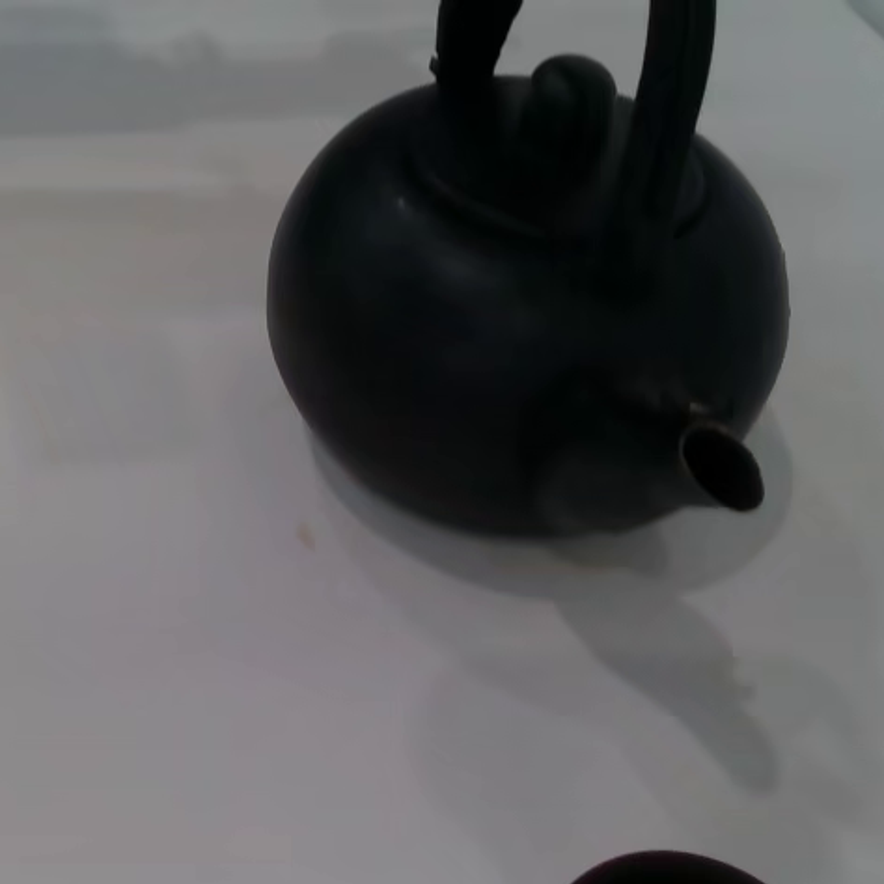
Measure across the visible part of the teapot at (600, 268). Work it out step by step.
Real span ≈ 12.3 cm
Opposite edges: (269, 268), (784, 268)
Apparent span = 784 − 269 = 515 px
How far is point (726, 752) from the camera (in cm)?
25.3
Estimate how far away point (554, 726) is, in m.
0.253
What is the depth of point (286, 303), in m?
0.272
